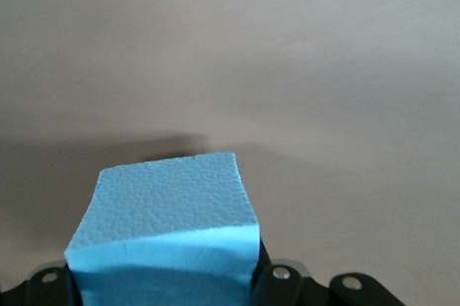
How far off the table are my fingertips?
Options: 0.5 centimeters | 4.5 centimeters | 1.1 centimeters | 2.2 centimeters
4.5 centimeters
